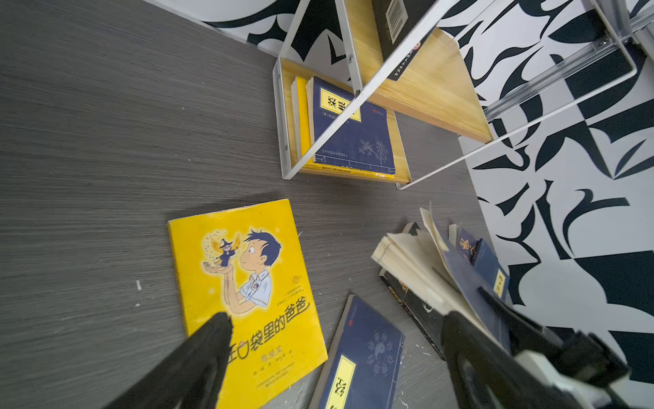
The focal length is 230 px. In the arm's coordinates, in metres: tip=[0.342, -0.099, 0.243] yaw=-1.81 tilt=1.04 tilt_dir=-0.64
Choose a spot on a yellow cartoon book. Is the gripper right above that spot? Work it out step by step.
Yellow cartoon book: at (237, 252)
Spot straight below the gripper: (223, 319)
Gap right in the picture ~ -0.001 m
Gap up in the picture ~ 0.071 m
Picture right, in the arm's axes = (cos(yaw), sin(yaw)) = (cos(-1.81), sin(-1.81)) = (-0.237, -0.972)
Picture up, in the arm's axes = (-sin(yaw), cos(yaw)) = (0.972, -0.237)
Move = gap right * picture right + gap up * picture up = -0.001 * (-0.237, -0.972) + 0.071 * (0.972, -0.237) = (0.069, -0.016) m
Target = tip + move = (0.342, -0.099) + (0.069, -0.016) = (0.411, -0.115) m
Distance to move = sqrt(0.069**2 + (-0.016)**2) = 0.071 m
Lined up (within 0.02 m)? 0.071 >= 0.02, so no
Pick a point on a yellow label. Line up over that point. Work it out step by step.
Yellow label: at (343, 375)
Spot straight below the gripper: (223, 319)
Gap right in the picture ~ 0.167 m
Gap up in the picture ~ -0.067 m
Picture right, in the arm's axes = (cos(yaw), sin(yaw)) = (cos(-1.81), sin(-1.81)) = (-0.237, -0.972)
Picture up, in the arm's axes = (-sin(yaw), cos(yaw)) = (0.972, -0.237)
Move = gap right * picture right + gap up * picture up = 0.167 * (-0.237, -0.972) + (-0.067) * (0.972, -0.237) = (-0.105, -0.146) m
Target = tip + move = (0.342, -0.099) + (-0.105, -0.146) = (0.237, -0.245) m
Distance to move = sqrt((-0.105)**2 + (-0.146)**2) = 0.180 m
Lined up to begin with (within 0.02 m)? 0.180 >= 0.02, so no
